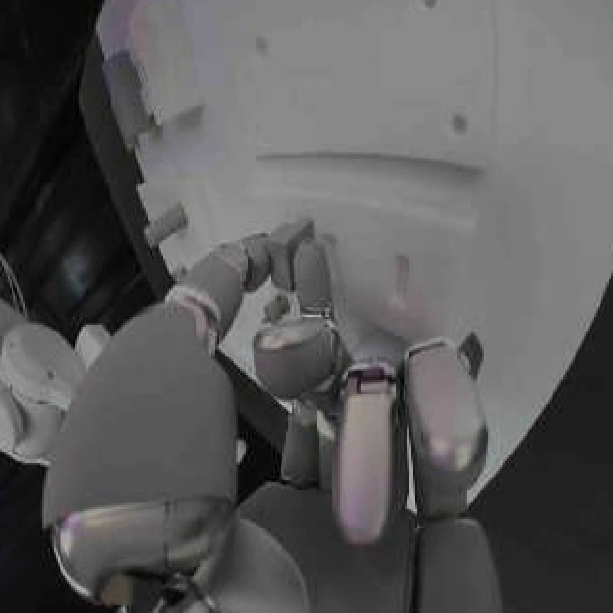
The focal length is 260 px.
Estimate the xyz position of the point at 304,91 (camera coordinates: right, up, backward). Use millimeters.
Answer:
(1, 72, -97)

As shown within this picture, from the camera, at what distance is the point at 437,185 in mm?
89

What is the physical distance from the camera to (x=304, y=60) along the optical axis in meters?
0.090

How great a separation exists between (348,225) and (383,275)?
0.024 meters

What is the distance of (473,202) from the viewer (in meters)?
0.082

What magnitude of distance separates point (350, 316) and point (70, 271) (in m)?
0.810

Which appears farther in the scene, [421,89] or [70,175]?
[70,175]

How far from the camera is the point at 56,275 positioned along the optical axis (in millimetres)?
544

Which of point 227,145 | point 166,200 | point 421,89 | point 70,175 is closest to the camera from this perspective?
point 421,89

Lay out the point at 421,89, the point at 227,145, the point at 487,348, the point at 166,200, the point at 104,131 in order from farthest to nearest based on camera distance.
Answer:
1. the point at 104,131
2. the point at 166,200
3. the point at 227,145
4. the point at 487,348
5. the point at 421,89

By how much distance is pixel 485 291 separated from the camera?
0.091 metres

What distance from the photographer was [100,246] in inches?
23.17

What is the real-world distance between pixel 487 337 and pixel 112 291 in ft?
2.788

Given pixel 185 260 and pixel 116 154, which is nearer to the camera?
pixel 185 260

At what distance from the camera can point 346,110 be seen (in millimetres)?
91

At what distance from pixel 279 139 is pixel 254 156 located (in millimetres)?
27

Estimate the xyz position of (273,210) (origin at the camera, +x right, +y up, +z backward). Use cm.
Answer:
(-1.8, 4.4, -14.6)

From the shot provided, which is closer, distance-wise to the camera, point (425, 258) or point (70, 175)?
point (425, 258)

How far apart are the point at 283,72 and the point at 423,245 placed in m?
0.082

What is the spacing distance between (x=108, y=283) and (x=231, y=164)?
2.336 ft

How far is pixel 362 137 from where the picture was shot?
9.2 centimetres

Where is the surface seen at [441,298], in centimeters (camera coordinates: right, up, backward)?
(5.6, 0.3, -10.3)

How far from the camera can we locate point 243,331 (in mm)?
255
